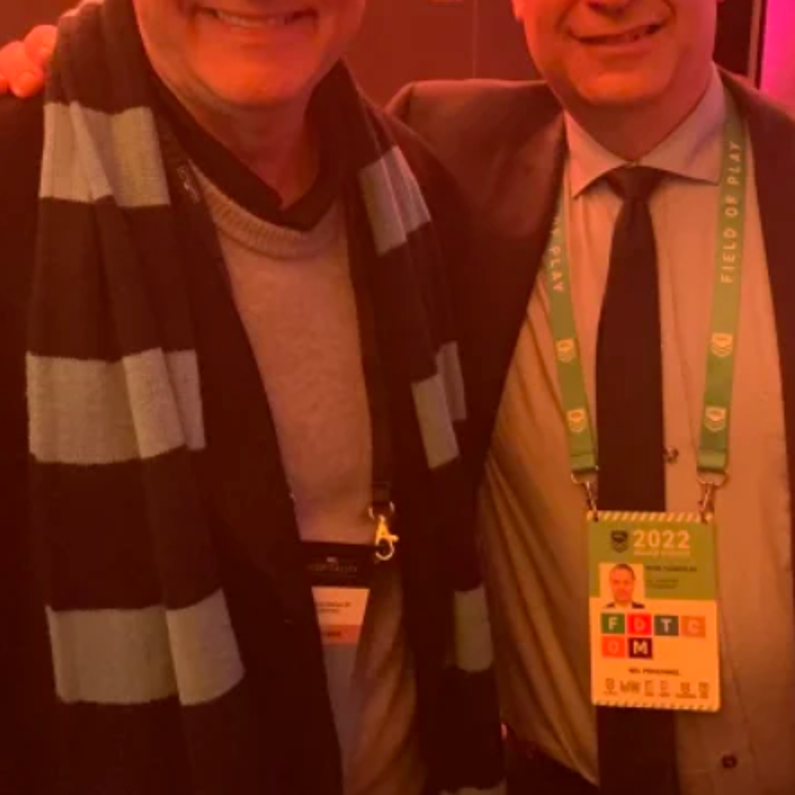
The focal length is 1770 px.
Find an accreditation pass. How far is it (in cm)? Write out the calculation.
Position in the image: (654, 611)
Edge pixels: (647, 514), (661, 709)
Size in the image = √((661 - 647)² + (709 - 514)²) = 196 px
Real size ≈ 12.9 cm
Depth = focal length · real size / size in the image = 1770 · 12.9 / 196 = 116.5 cm
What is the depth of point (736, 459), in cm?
118.0
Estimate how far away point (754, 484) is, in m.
1.178
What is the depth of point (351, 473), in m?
1.090
